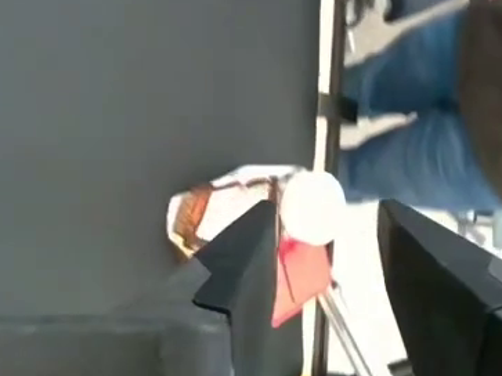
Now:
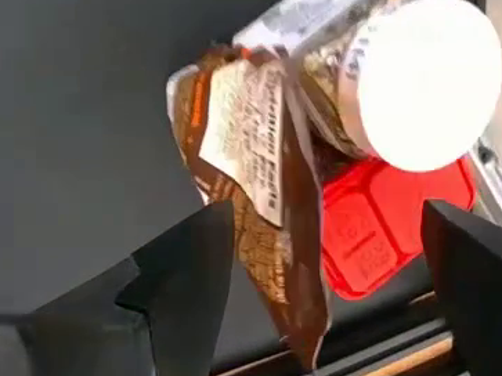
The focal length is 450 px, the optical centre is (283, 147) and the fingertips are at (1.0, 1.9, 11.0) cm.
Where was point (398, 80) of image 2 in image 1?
[305, 202]
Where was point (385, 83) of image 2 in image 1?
[300, 202]
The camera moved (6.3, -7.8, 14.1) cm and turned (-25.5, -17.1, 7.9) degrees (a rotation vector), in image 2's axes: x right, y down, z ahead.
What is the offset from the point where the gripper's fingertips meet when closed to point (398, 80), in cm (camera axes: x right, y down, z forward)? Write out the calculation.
Same point in image 1: (305, 202)
Lens distortion: small
Without the rotation = (305, 202) rotated by (25.5, 17.1, -7.9) degrees = (446, -22)
Shift in y = -22 − 80 = -102 px
Pixels from centre = -22 − 147 = -169 px
Depth = (focal length × move down − pixels from centre × move ahead) ÷ shift = (450 × (-7.8) − (-169) × 14.1) ÷ (-102) = (-3510 − (-2382.9)) ÷ (-102) = -1127.1 ÷ (-102) = 11.0 cm
Right of the camera = (x − centre x) × depth ÷ focal length = (398 − 283) × 11.0 ÷ 450 = 2.8 cm
Down from the camera = (y − centre y) × depth ÷ focal length = (80 − 147) × 11.0 ÷ 450 = -1.6 cm
Offset = (right, down, depth) − fingertips = (2.8, -1.6, 11.0) − (1.0, 1.9, 11.0) = (1.8, -3.5, 0.0) cm
Between the fingers? no
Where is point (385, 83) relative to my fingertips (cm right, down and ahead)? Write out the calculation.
Same point in image 1: (300, 202)
Lens distortion: small
Without the rotation = (300, 202) rotated by (25.5, 17.1, -7.9) degrees = (440, -21)
Shift in y = -21 − 83 = -104 px
Pixels from centre = -21 − 147 = -168 px
Depth = (focal length × move down − pixels from centre × move ahead) ÷ shift = (450 × (-7.8) − (-168) × 14.1) ÷ (-104) = (-3510 − (-2368.8)) ÷ (-104) = -1141.2 ÷ (-104) = 11.0 cm
Right of the camera = (x − centre x) × depth ÷ focal length = (385 − 283) × 11.0 ÷ 450 = 2.5 cm
Down from the camera = (y − centre y) × depth ÷ focal length = (83 − 147) × 11.0 ÷ 450 = -1.6 cm
Offset = (right, down, depth) − fingertips = (2.5, -1.6, 11.0) − (1.0, 1.9, 11.0) = (1.5, -3.5, 0.0) cm
Between the fingers? no
